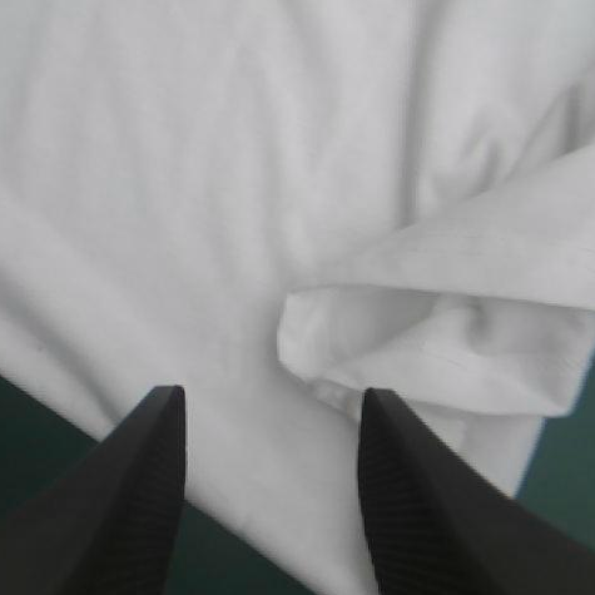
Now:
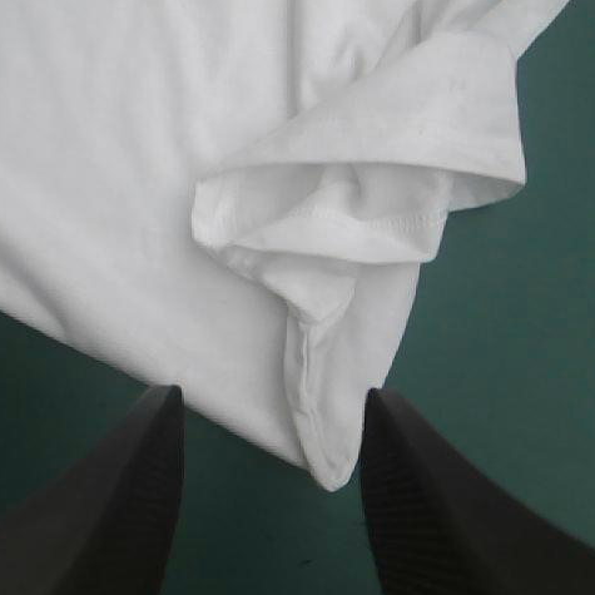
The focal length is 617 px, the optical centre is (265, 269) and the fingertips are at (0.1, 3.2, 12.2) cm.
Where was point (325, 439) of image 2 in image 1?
out of view
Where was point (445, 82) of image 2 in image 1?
out of view
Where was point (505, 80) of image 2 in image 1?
out of view
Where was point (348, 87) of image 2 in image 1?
[479, 195]
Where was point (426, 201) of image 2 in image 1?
[567, 343]
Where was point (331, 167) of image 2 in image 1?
[450, 294]
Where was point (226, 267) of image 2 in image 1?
[313, 398]
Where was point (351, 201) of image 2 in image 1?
[470, 332]
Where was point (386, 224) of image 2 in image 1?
[512, 364]
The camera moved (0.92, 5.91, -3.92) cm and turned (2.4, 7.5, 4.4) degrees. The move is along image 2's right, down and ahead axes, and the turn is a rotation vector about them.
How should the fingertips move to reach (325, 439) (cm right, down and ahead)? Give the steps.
In image 1: out of view, so can't triangulate
Depth by eye ≈ 26.4 cm
Right of the camera = (x - centre x) · depth / focal length = (325 - 265) · 26.4 / 617 = 2.6 cm
Down from the camera = (y - centre y) · depth / focal length = (439 - 269) · 26.4 / 617 = 7.3 cm
From the fingertips = (right, down, depth) - fingertips = (2.6, 7.3, 26.4) - (0.1, 3.2, 12.2) = (2.5, 4.1, 14.2) cm
Between the fingers? no
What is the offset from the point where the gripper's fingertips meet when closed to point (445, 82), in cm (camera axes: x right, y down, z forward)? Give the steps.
In image 1: out of view, so can't triangulate
Depth by eye ≈ 28.1 cm
Right of the camera ≈ 8.1 cm
Down from the camera ≈ -8.4 cm
From the fingertips = (right, down, depth) - fingertips = (8.1, -8.4, 28.1) - (0.1, 3.2, 12.2) = (8.0, -11.6, 15.9) cm
Between the fingers? no
